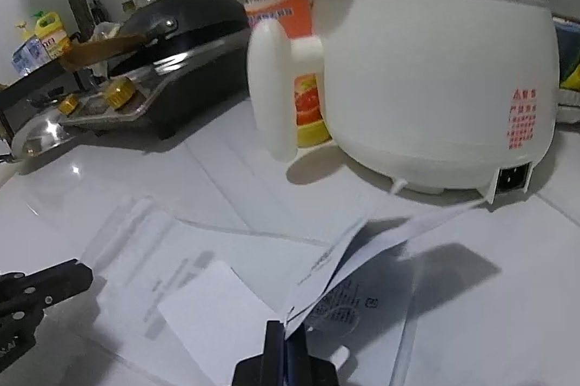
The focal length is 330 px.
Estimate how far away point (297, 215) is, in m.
0.223
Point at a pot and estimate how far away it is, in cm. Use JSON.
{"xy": [440, 71], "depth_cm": 13.4}
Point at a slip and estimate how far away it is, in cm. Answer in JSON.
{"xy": [213, 309], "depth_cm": 18.2}
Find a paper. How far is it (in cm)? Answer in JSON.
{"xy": [361, 254], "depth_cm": 12.1}
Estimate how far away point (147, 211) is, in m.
0.275
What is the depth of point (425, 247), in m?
0.178
